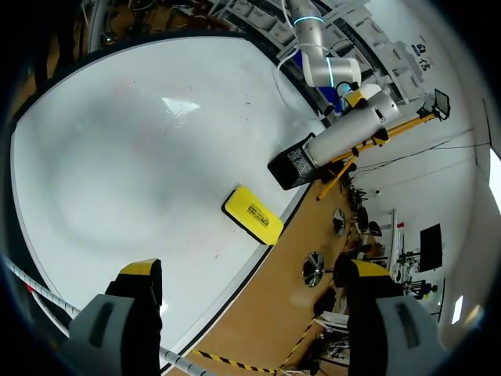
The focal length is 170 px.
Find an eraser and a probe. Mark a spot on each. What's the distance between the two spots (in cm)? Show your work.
Eraser: pixel (253, 213), depth: about 26.7 cm
Probe: pixel (345, 132), depth: about 21.2 cm
Gap in the image plane: about 18.8 cm
Depth gap = 26.7 - 21.2 = 5.5 cm
Straight-line distance = sqrt(gap in the image plane^2 + depth gap^2) = sqrt(18.8^2 + 5.5^2) = 19.6 cm
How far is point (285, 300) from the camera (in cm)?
120.6
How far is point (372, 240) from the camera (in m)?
2.70
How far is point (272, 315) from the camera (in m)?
1.10
